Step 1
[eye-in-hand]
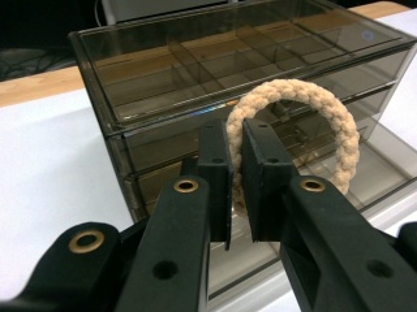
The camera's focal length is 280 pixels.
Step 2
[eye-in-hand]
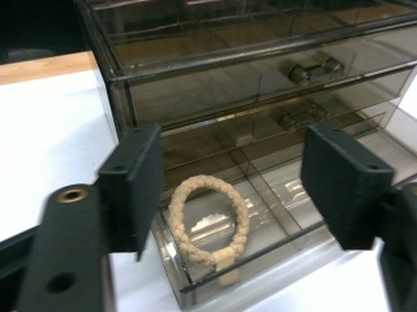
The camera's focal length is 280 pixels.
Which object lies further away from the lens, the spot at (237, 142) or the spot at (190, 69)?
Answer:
spot at (237, 142)
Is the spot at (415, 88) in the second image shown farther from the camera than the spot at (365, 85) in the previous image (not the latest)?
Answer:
Yes.
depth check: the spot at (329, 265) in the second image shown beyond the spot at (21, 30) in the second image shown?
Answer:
No.
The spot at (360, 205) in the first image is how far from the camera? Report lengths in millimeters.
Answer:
230
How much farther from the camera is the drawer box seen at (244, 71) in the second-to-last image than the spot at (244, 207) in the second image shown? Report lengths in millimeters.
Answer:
95
